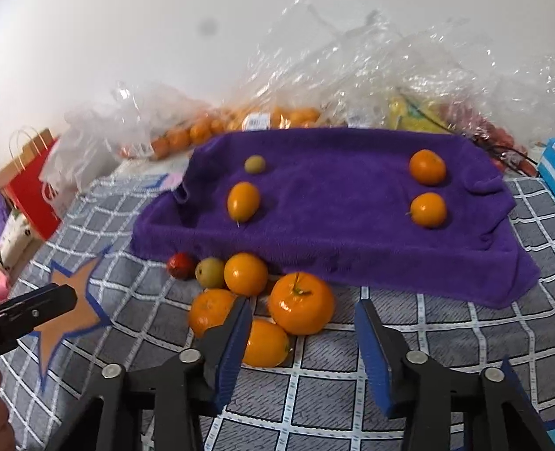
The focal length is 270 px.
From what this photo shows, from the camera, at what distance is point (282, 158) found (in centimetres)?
34.9

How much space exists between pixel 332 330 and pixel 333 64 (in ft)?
1.230

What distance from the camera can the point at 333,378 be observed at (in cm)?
14.8

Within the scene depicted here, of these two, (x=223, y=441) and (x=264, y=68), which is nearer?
(x=223, y=441)

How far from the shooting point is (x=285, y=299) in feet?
0.539

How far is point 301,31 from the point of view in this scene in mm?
325

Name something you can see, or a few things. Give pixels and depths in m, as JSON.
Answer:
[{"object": "checked blanket", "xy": [329, 404], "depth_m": 0.136}, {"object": "large orange", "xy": [301, 303], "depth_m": 0.161}, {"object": "red fruit", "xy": [181, 265], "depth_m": 0.223}, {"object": "greenish fruit", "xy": [209, 272], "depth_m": 0.208}, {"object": "smaller orange", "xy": [265, 344], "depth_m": 0.154}, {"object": "purple towel", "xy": [333, 218], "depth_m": 0.251}]

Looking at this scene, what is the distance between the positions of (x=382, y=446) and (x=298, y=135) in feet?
1.129

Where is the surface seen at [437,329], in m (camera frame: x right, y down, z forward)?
(0.110, 0.072, 0.154)

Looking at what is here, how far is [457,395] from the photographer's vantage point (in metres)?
0.054

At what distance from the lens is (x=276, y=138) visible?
0.355m

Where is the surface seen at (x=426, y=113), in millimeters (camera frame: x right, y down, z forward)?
(200, -157, 309)

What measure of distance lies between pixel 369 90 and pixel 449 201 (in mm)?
207

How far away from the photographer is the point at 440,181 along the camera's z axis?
25.2 centimetres

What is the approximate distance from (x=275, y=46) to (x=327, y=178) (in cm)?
23.8

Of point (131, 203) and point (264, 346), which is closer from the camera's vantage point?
point (264, 346)

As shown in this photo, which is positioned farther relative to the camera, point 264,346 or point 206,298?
point 206,298

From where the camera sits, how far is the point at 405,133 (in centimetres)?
29.9
